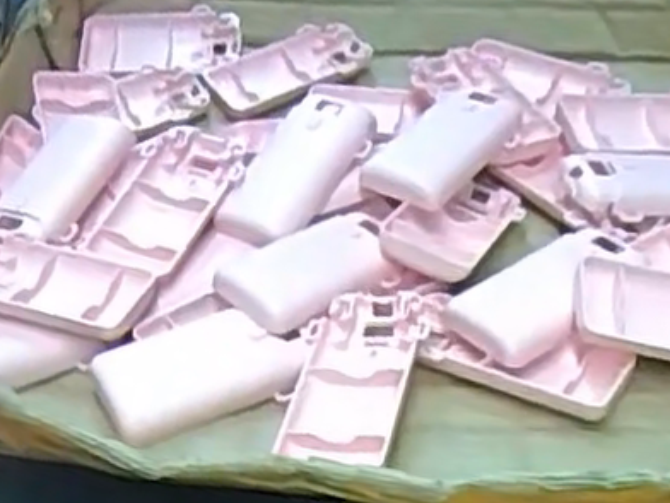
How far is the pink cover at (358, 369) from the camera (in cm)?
44.9
